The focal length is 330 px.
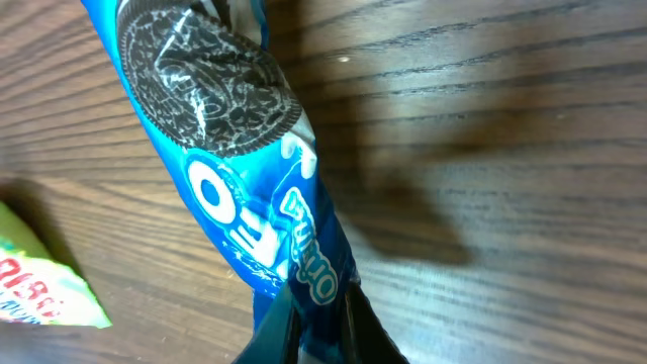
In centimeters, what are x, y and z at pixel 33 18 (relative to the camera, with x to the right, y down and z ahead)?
(-14.7, -8.3, 16.7)

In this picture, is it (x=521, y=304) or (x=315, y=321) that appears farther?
(x=521, y=304)

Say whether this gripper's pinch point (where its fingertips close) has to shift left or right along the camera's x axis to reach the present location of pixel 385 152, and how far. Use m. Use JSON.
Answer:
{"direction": "right", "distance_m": 0.024}

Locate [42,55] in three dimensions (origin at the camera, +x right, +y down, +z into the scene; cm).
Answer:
(-15.0, -6.8, 17.5)

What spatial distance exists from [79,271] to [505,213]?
29.6 centimetres

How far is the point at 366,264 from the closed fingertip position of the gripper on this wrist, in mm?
50

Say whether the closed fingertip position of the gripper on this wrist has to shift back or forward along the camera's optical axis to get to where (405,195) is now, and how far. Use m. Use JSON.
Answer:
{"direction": "forward", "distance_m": 0.027}

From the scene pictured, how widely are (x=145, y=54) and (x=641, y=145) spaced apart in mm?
129

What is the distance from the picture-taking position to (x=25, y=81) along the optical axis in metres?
0.189

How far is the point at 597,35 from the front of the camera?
8.4 centimetres

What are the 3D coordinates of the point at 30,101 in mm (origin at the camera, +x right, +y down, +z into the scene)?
(-174, -47, 195)

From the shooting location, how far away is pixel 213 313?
0.660 feet

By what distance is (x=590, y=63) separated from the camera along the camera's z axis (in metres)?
0.086

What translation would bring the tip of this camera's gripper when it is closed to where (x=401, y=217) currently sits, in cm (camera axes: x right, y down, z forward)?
(3.1, -2.1, 3.1)

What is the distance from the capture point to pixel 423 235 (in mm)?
125

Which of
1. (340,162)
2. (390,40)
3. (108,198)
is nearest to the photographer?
(390,40)

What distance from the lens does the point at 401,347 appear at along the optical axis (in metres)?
0.150

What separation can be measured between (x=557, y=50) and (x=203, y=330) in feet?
0.757

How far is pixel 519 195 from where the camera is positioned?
0.106 metres

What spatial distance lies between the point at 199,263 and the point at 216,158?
0.431ft

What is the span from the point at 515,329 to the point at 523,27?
0.106 m

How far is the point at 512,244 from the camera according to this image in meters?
0.112

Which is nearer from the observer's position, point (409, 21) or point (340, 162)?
point (409, 21)

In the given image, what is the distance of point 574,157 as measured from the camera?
96 millimetres

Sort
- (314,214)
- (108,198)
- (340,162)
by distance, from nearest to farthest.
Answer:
(314,214)
(340,162)
(108,198)

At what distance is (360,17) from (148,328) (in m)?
0.257

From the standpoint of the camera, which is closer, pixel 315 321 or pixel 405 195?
pixel 315 321
